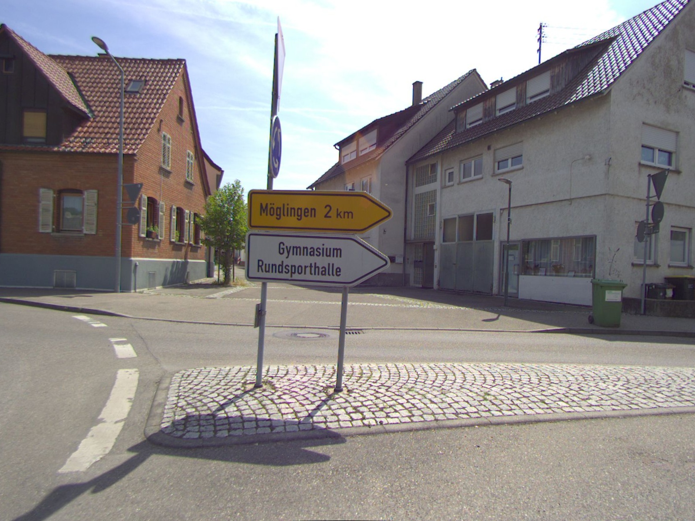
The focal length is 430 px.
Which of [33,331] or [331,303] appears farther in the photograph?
[331,303]

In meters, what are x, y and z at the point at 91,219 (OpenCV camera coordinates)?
(-9.06, -1.40, 15.08)

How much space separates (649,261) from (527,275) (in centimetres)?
376

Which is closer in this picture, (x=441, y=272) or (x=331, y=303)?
(x=331, y=303)

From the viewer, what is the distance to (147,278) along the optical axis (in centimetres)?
1677

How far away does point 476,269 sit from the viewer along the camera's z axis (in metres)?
17.9

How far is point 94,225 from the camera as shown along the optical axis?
49.5 ft

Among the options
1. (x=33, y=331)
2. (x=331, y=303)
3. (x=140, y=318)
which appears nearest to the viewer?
(x=33, y=331)

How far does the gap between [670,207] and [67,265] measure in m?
20.8

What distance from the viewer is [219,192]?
2038 centimetres

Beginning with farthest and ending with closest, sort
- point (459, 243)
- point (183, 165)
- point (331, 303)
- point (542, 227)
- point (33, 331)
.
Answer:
point (183, 165), point (459, 243), point (542, 227), point (331, 303), point (33, 331)

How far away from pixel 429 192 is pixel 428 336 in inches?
556

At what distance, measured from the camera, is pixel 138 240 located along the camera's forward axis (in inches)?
626

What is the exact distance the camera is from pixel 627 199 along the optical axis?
13.5 meters

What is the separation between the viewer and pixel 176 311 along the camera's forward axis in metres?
9.95

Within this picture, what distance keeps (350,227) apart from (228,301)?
28.8 feet

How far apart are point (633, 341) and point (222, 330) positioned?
303 inches

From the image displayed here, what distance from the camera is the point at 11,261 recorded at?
15.0m

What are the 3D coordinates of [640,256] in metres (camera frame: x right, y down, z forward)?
(8.17, -0.09, 11.94)

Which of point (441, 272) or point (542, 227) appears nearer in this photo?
point (542, 227)

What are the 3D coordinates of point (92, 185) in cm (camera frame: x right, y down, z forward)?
(-899, -253, 1506)

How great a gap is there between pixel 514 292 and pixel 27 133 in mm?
18578

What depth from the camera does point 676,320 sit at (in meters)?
10.4
